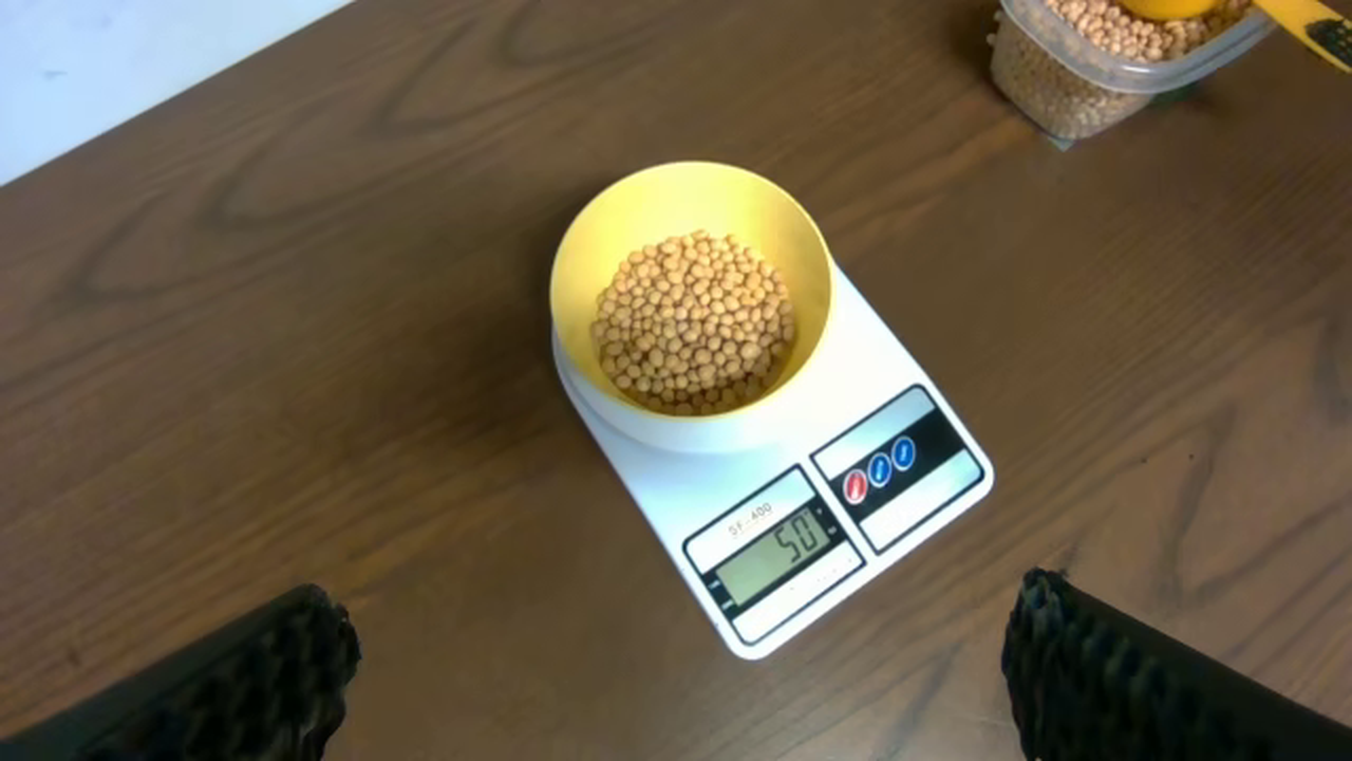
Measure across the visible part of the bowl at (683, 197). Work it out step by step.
Real size ≈ 12.8 cm
Edges: (655, 444), (721, 166)
Size in pixels = √((721 - 655)² + (444 - 166)²) = 286 px
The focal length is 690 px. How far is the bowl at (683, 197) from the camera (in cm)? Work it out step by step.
Distance from the camera = focal length × real size / size in pixels = 690 × 12.8 / 286 = 30.9 cm
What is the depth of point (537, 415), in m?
0.36
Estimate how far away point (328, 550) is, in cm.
34.0
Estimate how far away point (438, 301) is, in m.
0.38
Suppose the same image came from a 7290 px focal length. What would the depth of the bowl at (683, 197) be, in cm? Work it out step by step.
Distance from the camera = focal length × real size / size in pixels = 7290 × 12.8 / 286 = 326.3 cm
